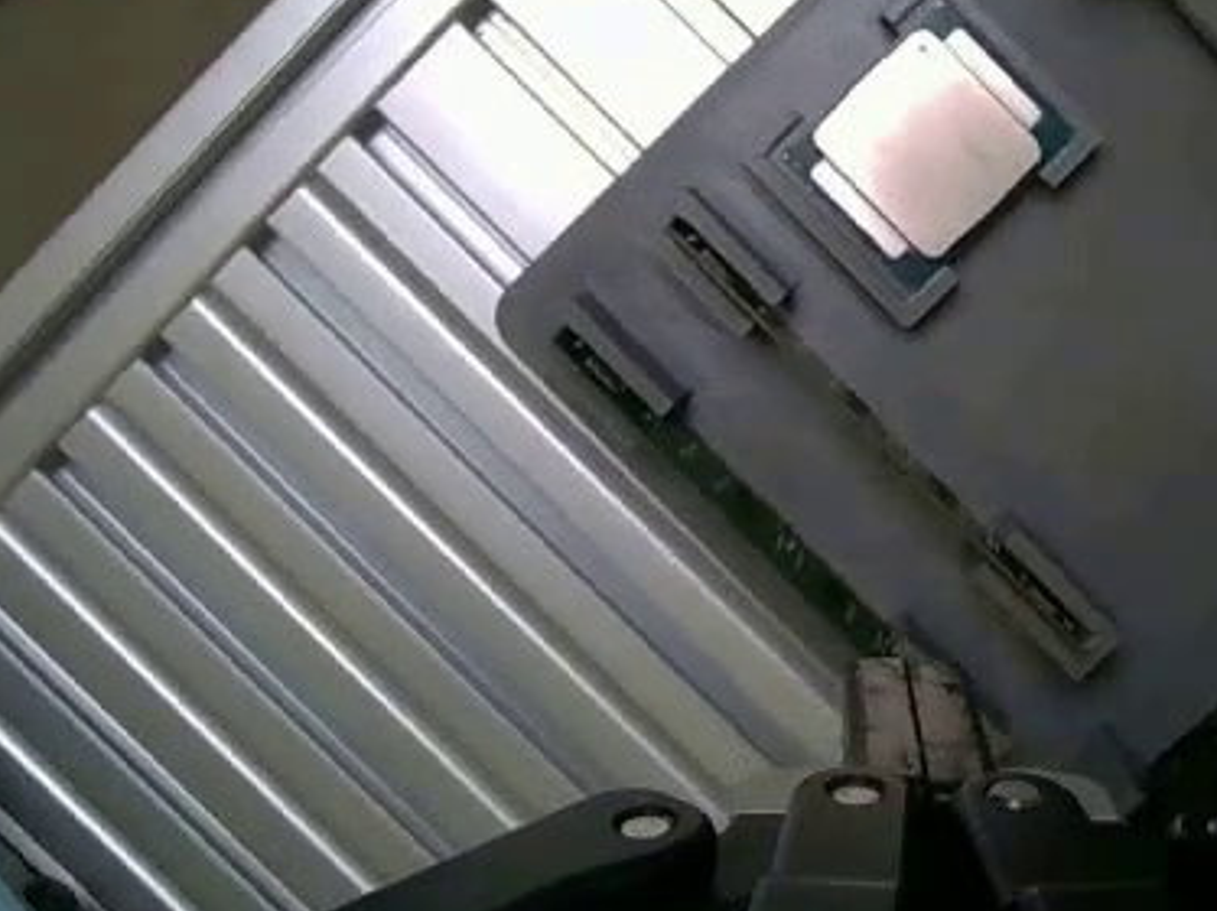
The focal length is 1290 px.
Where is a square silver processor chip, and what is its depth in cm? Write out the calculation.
Pixel: (929, 141)
Edge pixels: (854, 218), (1003, 68)
Size in pixels = sqrt((1003 - 854)^2 + (218 - 68)^2) = 211 px
True size: about 4.9 cm
Distance from the camera = focal length * true size / size in pixels = 1290 * 4.9 / 211 = 30.0 cm
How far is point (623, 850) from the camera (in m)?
0.099
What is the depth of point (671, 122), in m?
0.318
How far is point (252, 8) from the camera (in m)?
1.174
